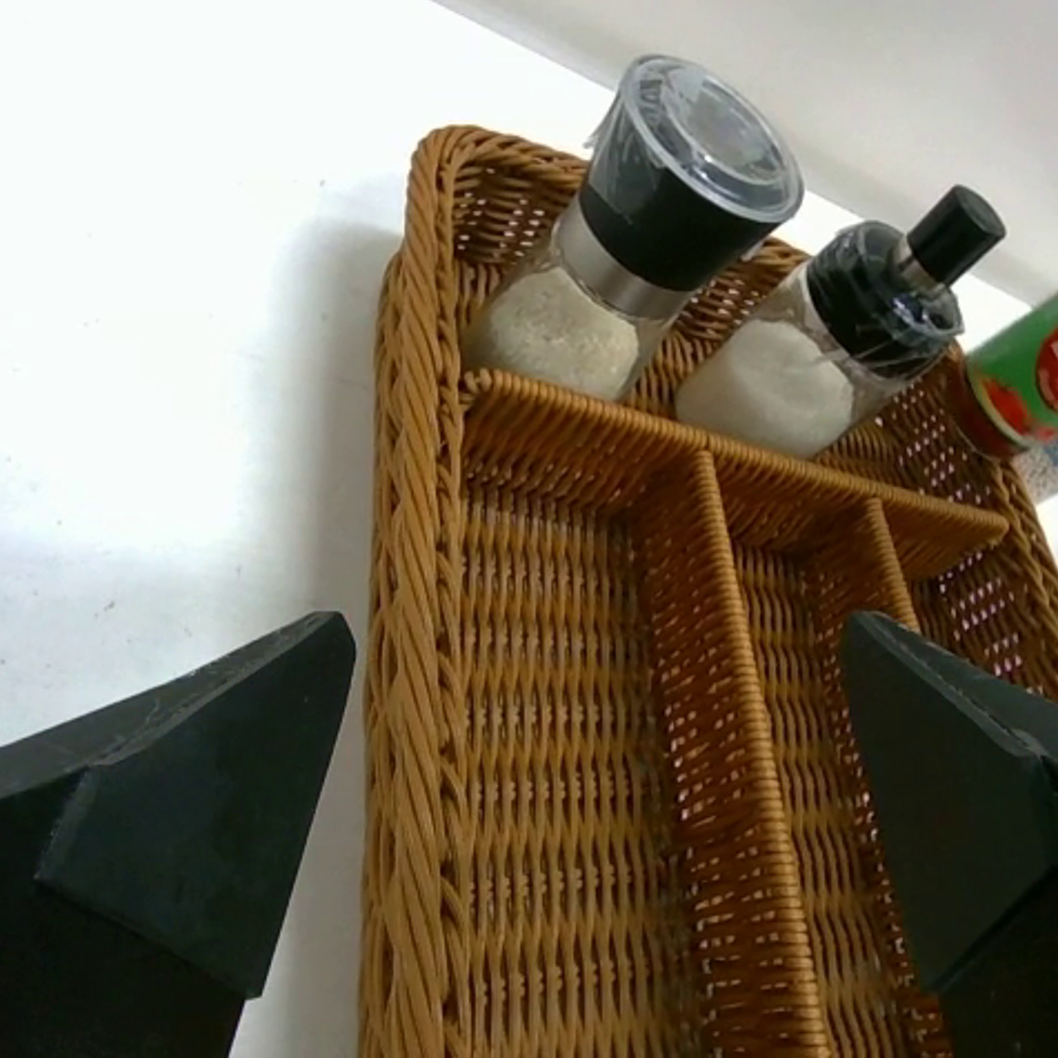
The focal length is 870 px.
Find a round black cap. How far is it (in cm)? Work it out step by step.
Location: (959, 230)
Edges: (931, 211), (978, 258)
Size in the image = √((978 − 931)² + (258 − 211)²) = 66 px
Actual size ≈ 2.3 cm
Distance from the camera = focal length × actual size ÷ size in the image = 870 × 2.3 ÷ 66 = 30.3 cm
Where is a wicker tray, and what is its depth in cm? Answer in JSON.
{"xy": [623, 859], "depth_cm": 26.6}
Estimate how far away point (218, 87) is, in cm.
34.8
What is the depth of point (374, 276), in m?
0.34
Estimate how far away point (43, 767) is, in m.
0.08
